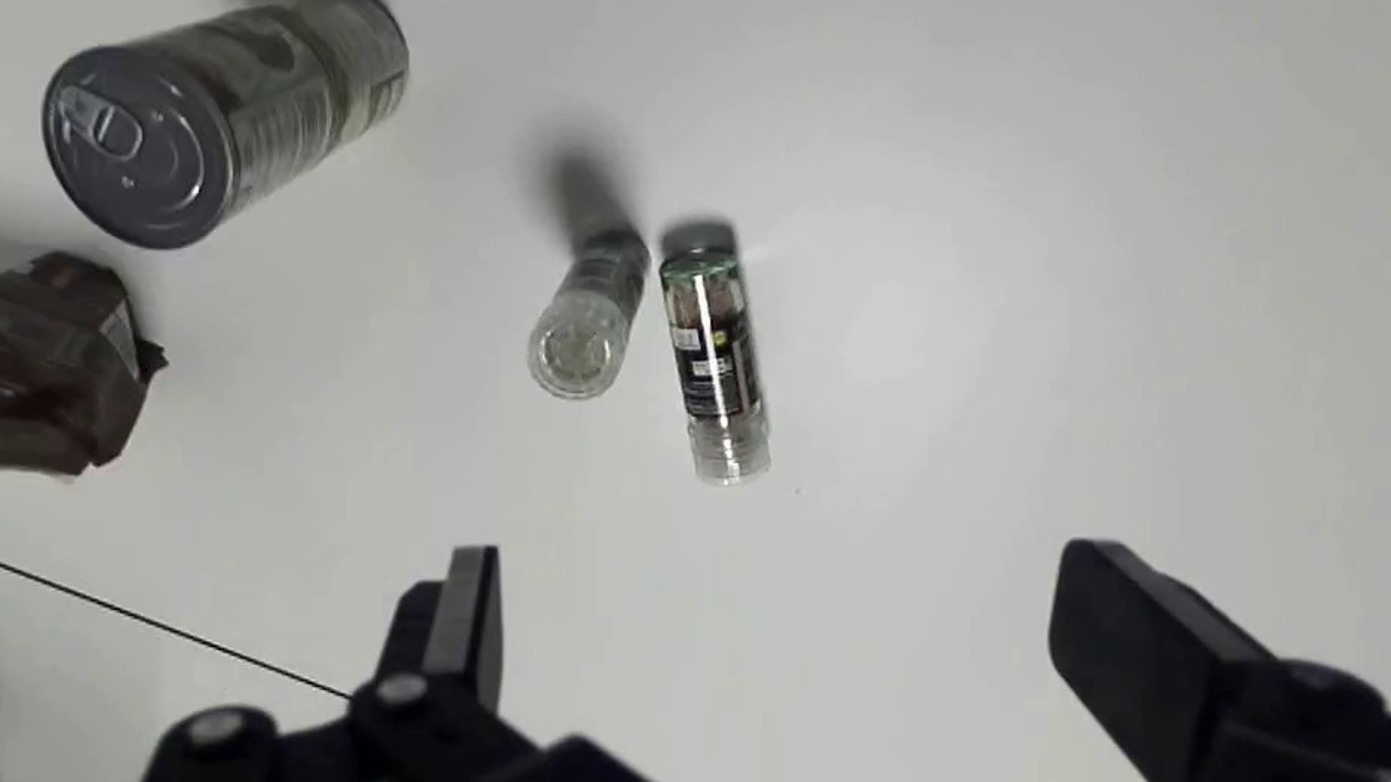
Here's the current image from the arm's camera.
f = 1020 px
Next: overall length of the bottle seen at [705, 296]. approx. 13.7 centimeters
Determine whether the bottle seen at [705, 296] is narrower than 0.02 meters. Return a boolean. false
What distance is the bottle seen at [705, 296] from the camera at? approx. 54.3 centimeters
